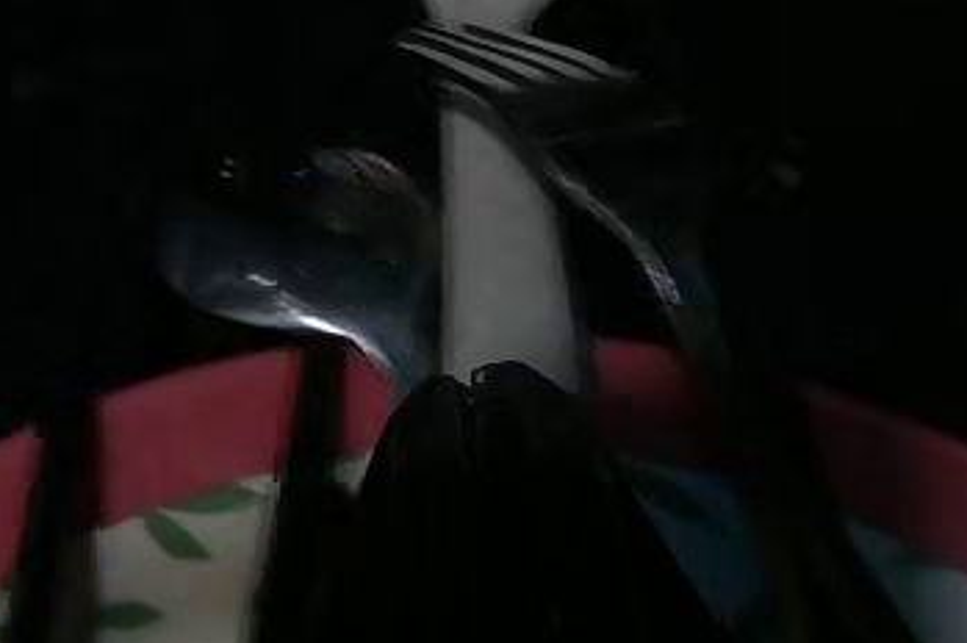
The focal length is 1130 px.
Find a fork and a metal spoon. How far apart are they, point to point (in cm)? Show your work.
Fork: at (608, 142), depth ≈ 13.9 cm
Metal spoon: at (331, 261), depth ≈ 14.3 cm
Difference in the image plane ≈ 3.7 cm
Depth difference = 14.3 − 13.9 = 0.4 cm
Total distance = √(difference in the image plane² + depth difference²) = √(3.7² + 0.4²) = 3.7 cm
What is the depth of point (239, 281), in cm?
15.2
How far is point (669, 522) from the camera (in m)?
0.13
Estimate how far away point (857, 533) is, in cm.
12.9
